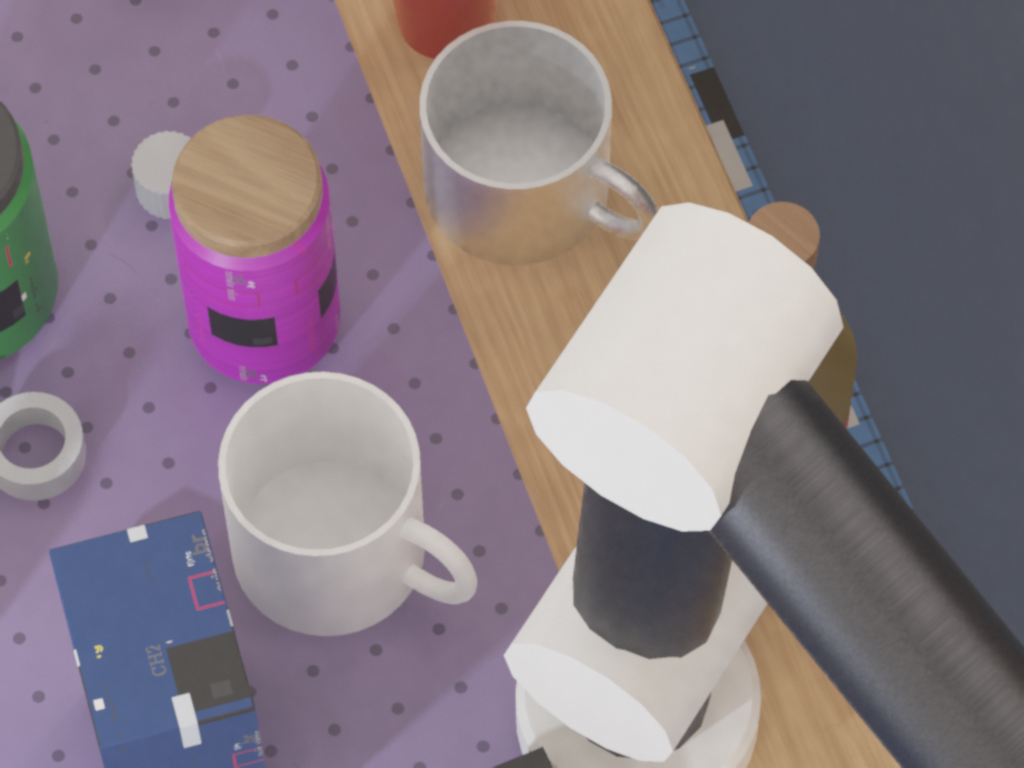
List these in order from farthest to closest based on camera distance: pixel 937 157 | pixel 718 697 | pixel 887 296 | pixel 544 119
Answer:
pixel 887 296
pixel 937 157
pixel 544 119
pixel 718 697

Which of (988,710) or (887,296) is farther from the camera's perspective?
(887,296)

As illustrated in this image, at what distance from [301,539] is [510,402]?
12.3 centimetres

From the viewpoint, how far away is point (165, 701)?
72.37 inches

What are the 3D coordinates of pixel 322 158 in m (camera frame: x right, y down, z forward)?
(-0.093, -0.111, 2.142)

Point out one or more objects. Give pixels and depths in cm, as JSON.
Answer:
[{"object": "jar", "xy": [255, 249], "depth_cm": 196.2}, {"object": "mug", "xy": [330, 495], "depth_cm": 205.9}]

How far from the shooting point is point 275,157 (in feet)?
6.48

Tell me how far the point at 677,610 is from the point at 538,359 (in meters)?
0.31

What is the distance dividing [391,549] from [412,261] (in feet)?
0.64

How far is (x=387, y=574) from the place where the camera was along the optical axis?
199.5cm

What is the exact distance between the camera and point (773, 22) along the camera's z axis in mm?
2843

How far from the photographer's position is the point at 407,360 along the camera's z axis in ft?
6.87

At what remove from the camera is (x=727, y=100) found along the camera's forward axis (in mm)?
3047

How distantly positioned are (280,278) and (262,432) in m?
0.07

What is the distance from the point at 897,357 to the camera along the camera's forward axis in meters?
2.82

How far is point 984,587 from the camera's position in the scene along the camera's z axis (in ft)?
9.16

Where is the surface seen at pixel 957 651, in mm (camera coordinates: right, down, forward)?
(167, 100, 1629)

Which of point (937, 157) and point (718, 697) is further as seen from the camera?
point (937, 157)
